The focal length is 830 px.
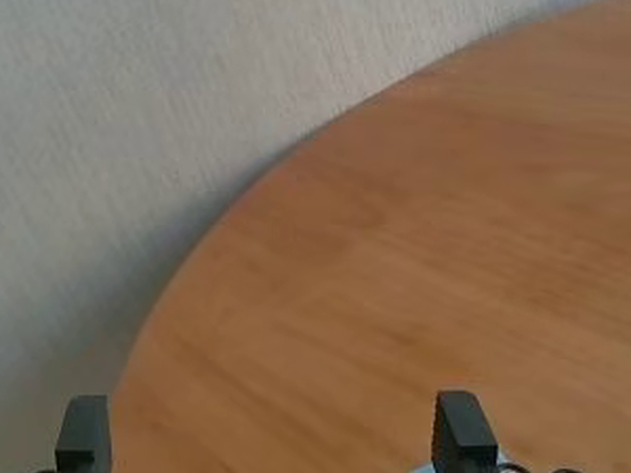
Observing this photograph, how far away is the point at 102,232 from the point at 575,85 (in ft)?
0.99

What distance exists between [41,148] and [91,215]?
0.184 ft

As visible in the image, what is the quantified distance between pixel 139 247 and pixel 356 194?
15.3cm

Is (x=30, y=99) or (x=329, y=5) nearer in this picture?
(x=30, y=99)

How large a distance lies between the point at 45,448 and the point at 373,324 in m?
0.30

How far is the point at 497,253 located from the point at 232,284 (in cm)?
13.9

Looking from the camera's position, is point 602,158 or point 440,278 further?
point 602,158

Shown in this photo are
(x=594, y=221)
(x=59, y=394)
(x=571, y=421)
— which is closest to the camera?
(x=571, y=421)

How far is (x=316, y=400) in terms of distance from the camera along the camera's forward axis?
14.24 inches

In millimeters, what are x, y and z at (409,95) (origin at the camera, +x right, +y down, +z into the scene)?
(61, -94, 553)

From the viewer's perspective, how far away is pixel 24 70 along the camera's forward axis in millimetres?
456

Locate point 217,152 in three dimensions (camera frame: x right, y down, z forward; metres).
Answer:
(-0.064, -0.055, 0.535)

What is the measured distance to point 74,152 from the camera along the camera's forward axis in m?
0.49

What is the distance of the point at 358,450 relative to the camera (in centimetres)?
33.3

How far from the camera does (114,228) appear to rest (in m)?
0.52

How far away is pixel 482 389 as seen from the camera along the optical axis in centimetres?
33.9

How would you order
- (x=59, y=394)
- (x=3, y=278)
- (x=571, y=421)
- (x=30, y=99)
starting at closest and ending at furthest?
(x=571, y=421) < (x=30, y=99) < (x=3, y=278) < (x=59, y=394)

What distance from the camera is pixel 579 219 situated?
1.321 ft

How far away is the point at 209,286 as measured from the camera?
45.3 centimetres

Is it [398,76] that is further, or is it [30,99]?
[398,76]

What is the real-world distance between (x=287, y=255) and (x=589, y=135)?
17.3 centimetres

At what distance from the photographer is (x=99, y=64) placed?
474 mm

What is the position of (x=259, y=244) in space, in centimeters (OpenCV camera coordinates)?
(-3.2, 0.4, 46.9)
